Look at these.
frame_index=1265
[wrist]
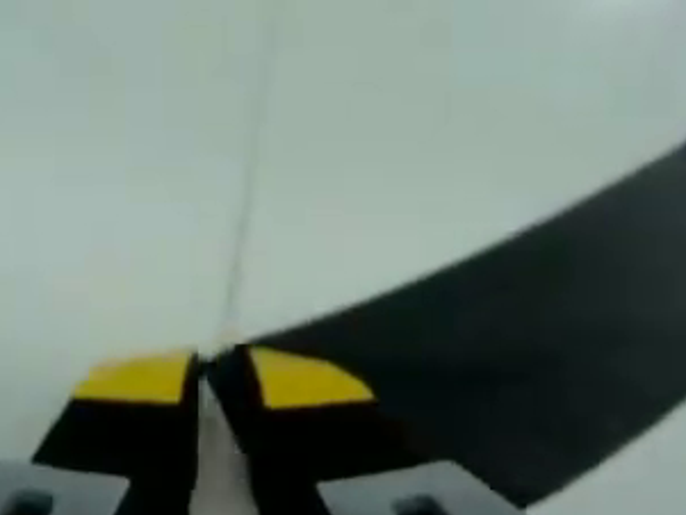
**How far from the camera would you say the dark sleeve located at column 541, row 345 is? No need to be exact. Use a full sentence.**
The z-distance from the camera to the dark sleeve located at column 541, row 345 is 17 cm.

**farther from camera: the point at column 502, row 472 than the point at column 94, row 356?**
Yep

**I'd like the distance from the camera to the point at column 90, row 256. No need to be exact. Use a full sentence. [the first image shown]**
The point at column 90, row 256 lies at roughly 12 cm from the camera.

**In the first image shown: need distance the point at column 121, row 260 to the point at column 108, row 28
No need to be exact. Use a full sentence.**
Going straight from the point at column 121, row 260 to the point at column 108, row 28 covers 9 cm.

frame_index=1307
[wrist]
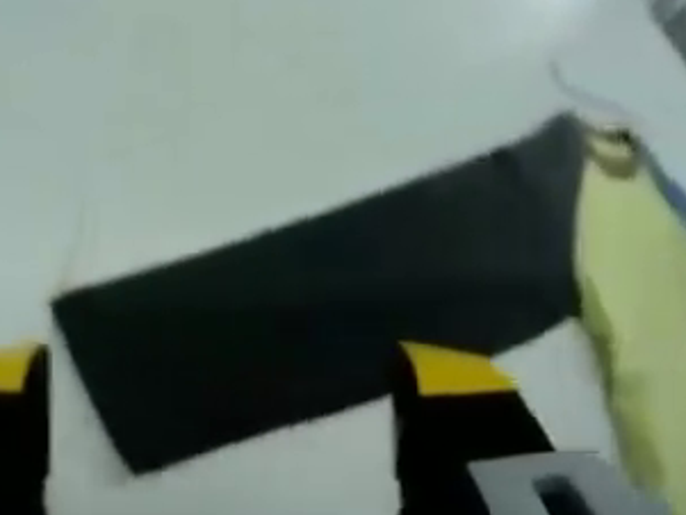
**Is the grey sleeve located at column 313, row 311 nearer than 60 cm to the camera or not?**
Yep

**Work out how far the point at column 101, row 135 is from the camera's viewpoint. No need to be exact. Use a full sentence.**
The distance from the camera to the point at column 101, row 135 is 23 cm.

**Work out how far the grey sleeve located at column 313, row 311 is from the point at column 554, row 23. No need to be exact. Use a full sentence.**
The distance of the grey sleeve located at column 313, row 311 from the point at column 554, row 23 is about 57 cm.

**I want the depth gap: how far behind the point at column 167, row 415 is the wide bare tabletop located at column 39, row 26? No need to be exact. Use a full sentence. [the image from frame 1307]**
The range offset of the wide bare tabletop located at column 39, row 26 beyond the point at column 167, row 415 is 4 cm.

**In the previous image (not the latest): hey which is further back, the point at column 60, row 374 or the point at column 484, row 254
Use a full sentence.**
Between the point at column 60, row 374 and the point at column 484, row 254, the greater distance from the camera belongs to the point at column 484, row 254.

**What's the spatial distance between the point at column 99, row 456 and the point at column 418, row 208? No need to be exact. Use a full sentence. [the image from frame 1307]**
From the point at column 99, row 456 to the point at column 418, row 208 it is 22 cm.

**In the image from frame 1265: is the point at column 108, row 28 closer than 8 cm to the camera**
Nope

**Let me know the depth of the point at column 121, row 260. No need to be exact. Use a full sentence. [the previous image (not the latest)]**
As far as I can tell, the point at column 121, row 260 is 13 cm from the camera.

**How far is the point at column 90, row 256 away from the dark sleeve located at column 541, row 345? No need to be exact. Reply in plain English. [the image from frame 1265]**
Straight-line distance, the point at column 90, row 256 to the dark sleeve located at column 541, row 345: 15 cm.

